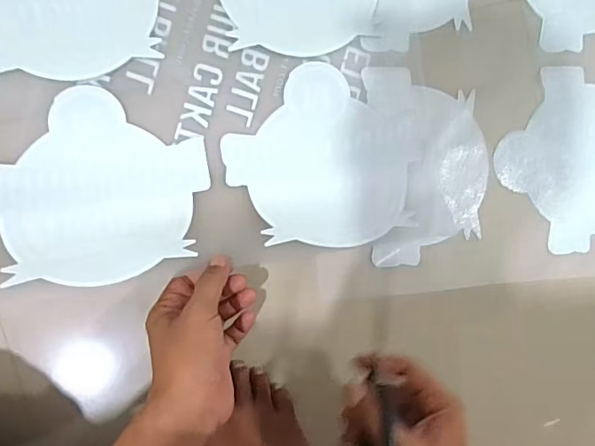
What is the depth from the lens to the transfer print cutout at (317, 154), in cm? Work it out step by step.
Opposite edges: (221, 152), (416, 152)
Physical size parallel to the image plane ~ 19.5 cm
Apparent size = 416 - 221 = 195 px
Focal length ~ 500 px
Depth = focal length * physical size / apparent size = 500 * 19.5 / 195 = 50.0 cm
